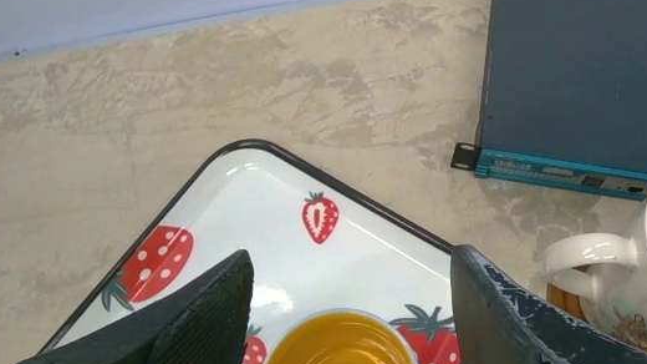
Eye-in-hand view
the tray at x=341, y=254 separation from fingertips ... 29 cm
